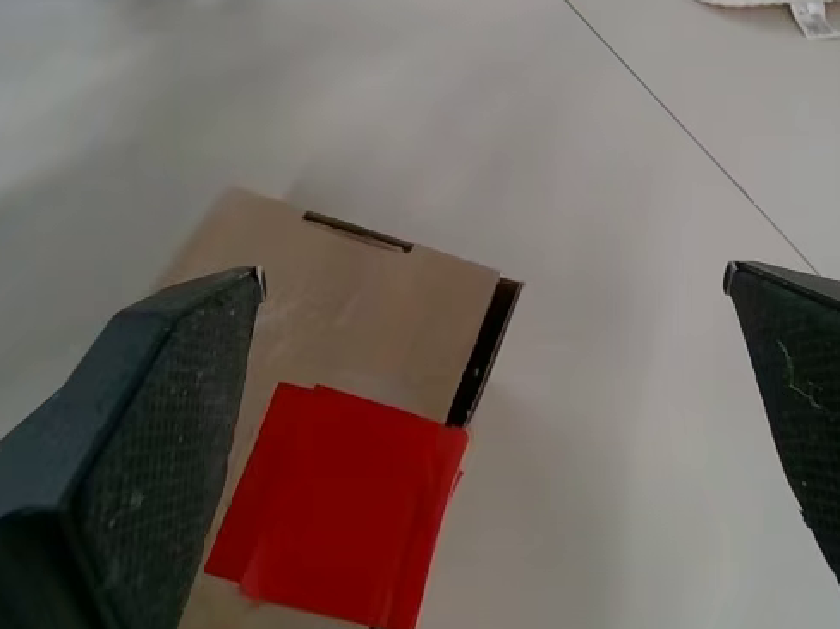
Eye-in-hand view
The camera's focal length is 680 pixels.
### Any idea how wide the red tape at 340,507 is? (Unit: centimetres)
4.4

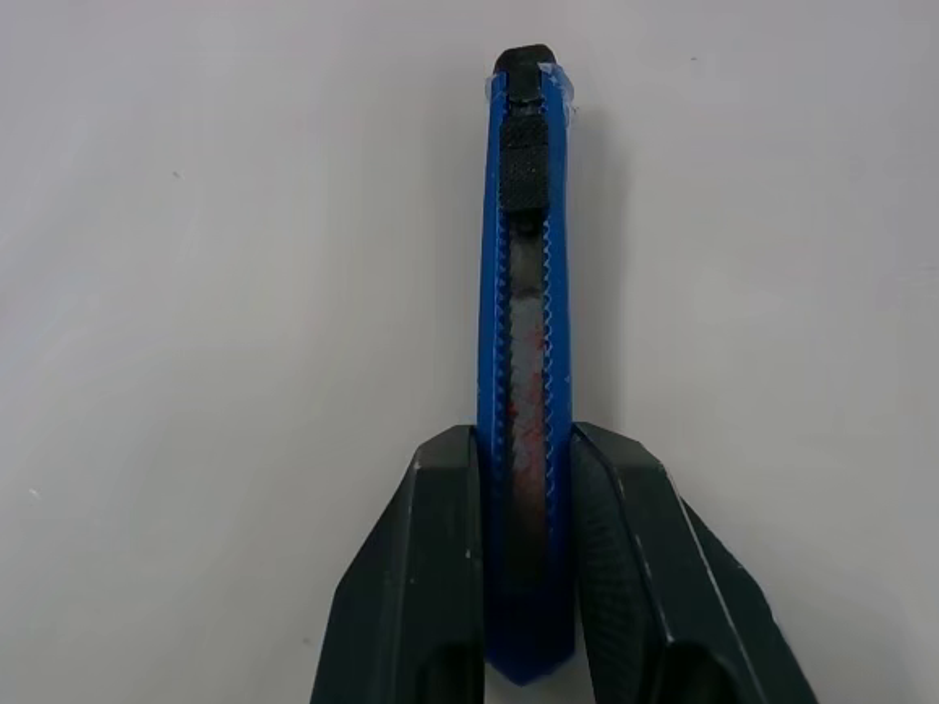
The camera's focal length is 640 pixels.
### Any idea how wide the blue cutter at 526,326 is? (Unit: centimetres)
1.3

